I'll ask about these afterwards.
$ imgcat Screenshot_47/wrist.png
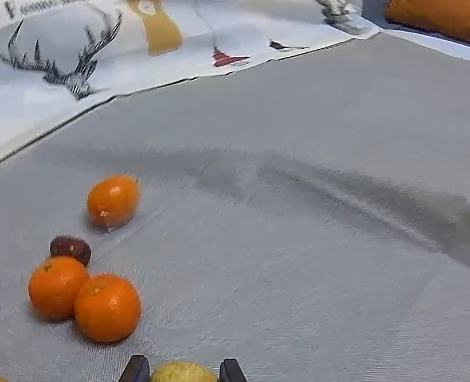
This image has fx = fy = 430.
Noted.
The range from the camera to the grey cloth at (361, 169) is 0.32 metres.
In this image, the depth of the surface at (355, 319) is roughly 0.21 metres.
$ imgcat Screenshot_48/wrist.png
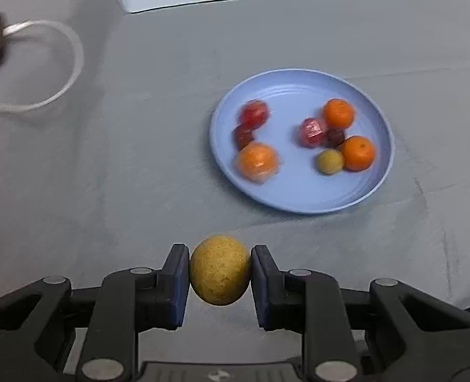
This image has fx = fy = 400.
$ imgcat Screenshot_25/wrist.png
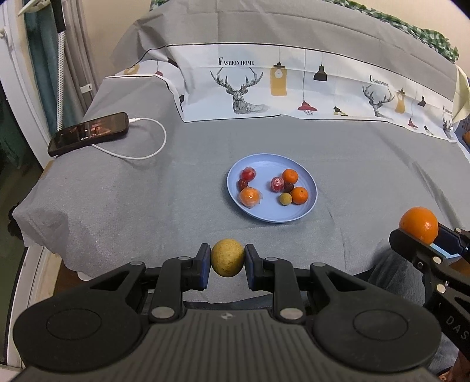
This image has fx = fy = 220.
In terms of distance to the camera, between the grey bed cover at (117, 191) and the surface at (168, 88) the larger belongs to the surface at (168, 88).
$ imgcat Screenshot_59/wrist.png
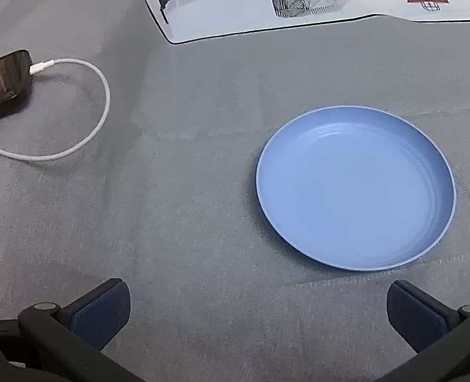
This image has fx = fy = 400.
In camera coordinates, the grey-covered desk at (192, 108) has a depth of 0.48 metres.
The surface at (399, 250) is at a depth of 0.34 metres.
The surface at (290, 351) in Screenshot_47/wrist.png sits 0.19 metres from the camera.
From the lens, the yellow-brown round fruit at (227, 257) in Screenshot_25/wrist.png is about 0.12 metres away.
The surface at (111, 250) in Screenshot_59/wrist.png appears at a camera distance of 0.33 metres.
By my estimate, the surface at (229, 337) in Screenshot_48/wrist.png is 0.33 metres from the camera.
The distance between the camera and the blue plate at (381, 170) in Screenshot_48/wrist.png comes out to 0.40 metres.
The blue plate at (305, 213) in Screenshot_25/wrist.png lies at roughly 0.42 metres from the camera.
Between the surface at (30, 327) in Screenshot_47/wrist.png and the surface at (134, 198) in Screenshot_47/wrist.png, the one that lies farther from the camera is the surface at (134, 198) in Screenshot_47/wrist.png.
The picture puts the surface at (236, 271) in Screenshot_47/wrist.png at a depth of 0.24 metres.
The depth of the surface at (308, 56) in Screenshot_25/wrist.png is 0.65 metres.
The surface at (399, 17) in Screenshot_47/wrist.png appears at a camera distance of 1.08 metres.
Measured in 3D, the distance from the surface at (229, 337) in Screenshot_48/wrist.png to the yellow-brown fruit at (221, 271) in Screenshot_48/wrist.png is 0.23 metres.
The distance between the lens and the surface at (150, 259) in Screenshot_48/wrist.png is 0.37 metres.
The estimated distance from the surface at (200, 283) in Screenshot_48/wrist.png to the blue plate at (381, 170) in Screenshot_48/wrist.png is 0.32 metres.
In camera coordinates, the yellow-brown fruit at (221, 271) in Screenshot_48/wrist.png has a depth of 0.13 metres.
